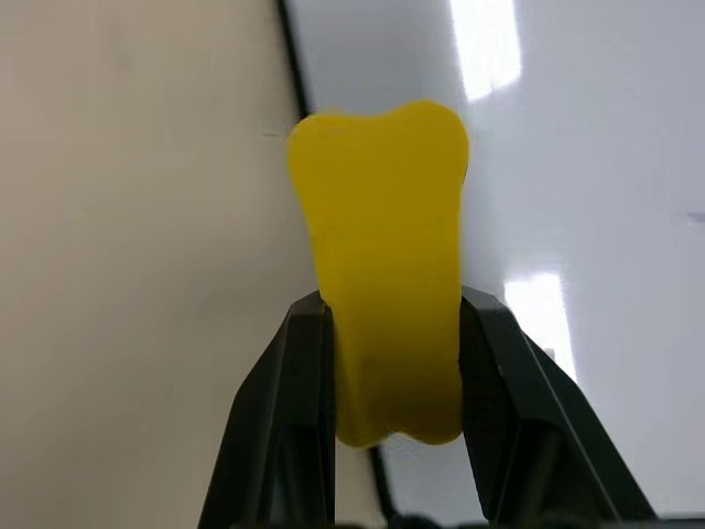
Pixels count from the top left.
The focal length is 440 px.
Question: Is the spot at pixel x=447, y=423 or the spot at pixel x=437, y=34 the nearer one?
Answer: The spot at pixel x=447, y=423.

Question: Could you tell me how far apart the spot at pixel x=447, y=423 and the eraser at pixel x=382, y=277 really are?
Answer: 30 mm.

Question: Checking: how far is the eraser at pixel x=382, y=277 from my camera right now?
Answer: 79 mm.

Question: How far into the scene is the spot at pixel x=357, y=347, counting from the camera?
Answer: 80 mm.

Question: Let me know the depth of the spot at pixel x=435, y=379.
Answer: 79 mm.

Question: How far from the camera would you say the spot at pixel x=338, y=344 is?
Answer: 81 mm.

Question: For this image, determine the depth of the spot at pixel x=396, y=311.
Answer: 79 mm.

